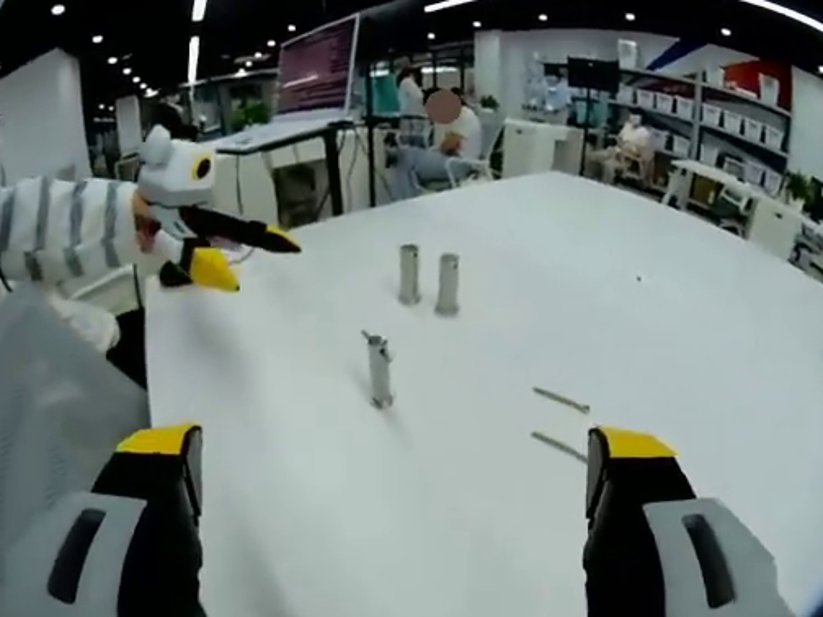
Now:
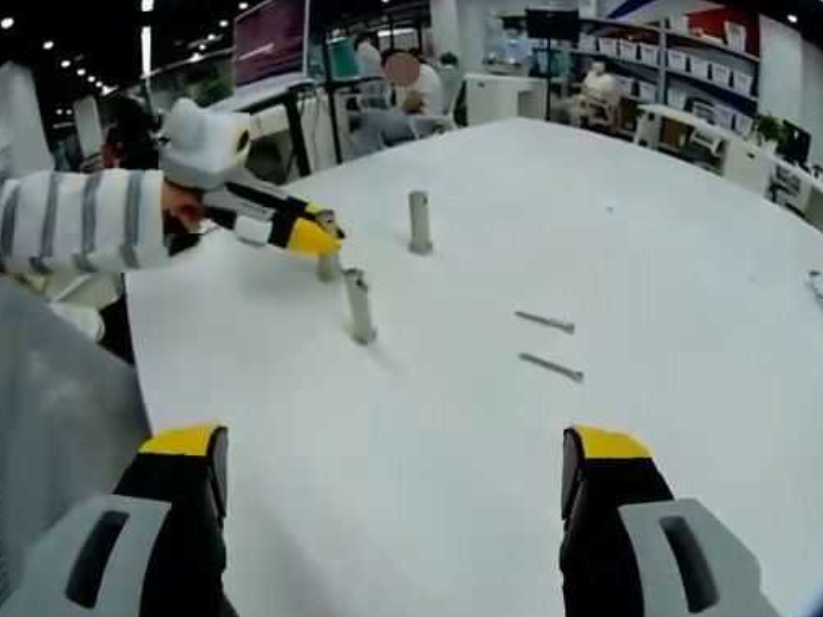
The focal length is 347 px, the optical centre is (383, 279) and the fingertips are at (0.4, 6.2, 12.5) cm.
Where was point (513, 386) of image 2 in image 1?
[525, 465]
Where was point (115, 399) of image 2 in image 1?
[122, 415]
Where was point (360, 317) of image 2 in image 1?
[379, 383]
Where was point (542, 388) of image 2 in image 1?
[553, 469]
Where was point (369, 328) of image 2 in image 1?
[387, 394]
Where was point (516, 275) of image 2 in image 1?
[538, 347]
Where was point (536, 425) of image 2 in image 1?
[540, 505]
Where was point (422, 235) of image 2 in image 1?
[448, 298]
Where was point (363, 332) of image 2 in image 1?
[380, 396]
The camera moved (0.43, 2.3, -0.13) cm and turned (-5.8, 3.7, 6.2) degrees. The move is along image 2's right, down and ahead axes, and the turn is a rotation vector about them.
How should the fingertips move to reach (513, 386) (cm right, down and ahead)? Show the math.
Match in image 1: (525, 465)
Lens distortion: too large to triangulate
Depth by eye ≈ 21.9 cm
Right of the camera ≈ 9.0 cm
Down from the camera ≈ 7.3 cm
From the fingertips = (right, down, depth) − fingertips = (9.0, 7.3, 21.9) − (0.4, 6.2, 12.5) = (8.6, 1.1, 9.4) cm
Between the fingers? no
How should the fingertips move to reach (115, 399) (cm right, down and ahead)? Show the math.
Match in image 1: (122, 415)
Lens distortion: too large to triangulate
Depth by eye ≈ 21.8 cm
Right of the camera ≈ -23.0 cm
Down from the camera ≈ 10.2 cm
From the fingertips = (right, down, depth) − fingertips = (-23.0, 10.2, 21.8) − (0.4, 6.2, 12.5) = (-23.4, 4.0, 9.3) cm
Between the fingers? no
